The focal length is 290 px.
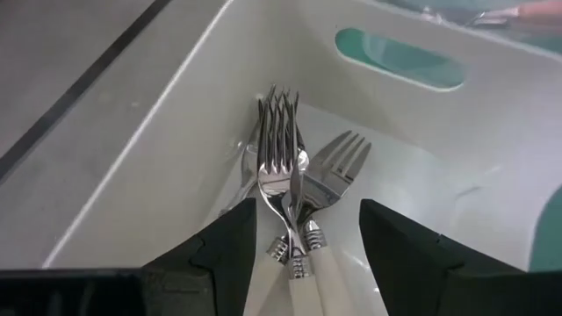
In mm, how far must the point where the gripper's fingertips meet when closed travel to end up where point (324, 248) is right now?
39

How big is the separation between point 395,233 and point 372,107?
80 millimetres

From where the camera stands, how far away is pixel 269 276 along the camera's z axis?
13.6 centimetres

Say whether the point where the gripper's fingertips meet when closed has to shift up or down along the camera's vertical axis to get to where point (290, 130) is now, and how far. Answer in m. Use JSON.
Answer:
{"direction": "up", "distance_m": 0.035}

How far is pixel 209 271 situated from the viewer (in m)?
0.057

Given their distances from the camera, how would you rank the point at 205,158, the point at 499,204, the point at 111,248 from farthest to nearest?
1. the point at 499,204
2. the point at 205,158
3. the point at 111,248

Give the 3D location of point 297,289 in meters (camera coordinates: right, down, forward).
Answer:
(0.006, 0.060, 0.132)

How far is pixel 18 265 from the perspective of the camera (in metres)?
0.153

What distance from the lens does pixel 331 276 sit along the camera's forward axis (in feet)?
0.443

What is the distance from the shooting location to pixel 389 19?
0.105 meters

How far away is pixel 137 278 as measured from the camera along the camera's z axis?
0.034 m

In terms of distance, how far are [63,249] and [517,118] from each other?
16.1 cm

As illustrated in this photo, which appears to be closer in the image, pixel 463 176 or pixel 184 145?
pixel 184 145

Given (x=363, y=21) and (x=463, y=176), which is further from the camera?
(x=463, y=176)

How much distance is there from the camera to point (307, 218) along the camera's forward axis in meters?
0.144

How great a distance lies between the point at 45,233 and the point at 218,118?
0.125 meters

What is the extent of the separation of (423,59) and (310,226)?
9.2 cm

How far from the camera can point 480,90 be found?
109 millimetres

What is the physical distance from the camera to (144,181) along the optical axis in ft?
0.323

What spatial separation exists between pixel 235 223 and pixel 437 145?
0.113 meters

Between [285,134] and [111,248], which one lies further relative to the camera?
[285,134]

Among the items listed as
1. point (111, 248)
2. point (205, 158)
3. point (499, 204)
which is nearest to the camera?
point (111, 248)

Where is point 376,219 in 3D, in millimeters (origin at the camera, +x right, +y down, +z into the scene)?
(29, 19, 90)

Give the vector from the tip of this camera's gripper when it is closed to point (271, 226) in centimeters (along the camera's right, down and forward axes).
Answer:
(-1.6, 1.5, 3.7)

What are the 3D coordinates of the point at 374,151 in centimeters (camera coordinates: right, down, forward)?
(5.0, -0.5, 15.7)

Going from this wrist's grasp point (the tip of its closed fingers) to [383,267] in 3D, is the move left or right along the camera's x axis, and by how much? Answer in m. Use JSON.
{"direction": "right", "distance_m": 0.020}

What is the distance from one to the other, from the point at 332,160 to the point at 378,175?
0.089ft
